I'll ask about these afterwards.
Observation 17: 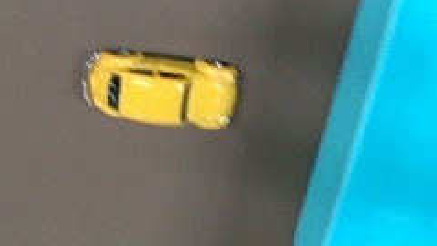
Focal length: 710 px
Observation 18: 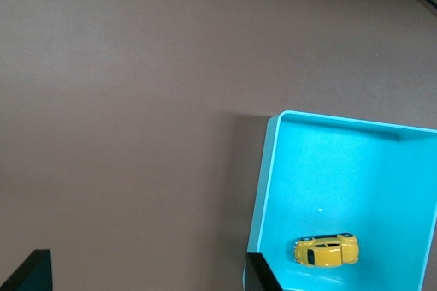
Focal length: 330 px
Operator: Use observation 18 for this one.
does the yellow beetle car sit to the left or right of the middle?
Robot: right
